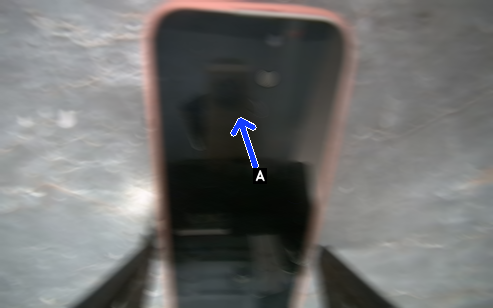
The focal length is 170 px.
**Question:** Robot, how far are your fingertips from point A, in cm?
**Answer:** The Euclidean distance from the gripper fingertips to point A is 6.7 centimetres.

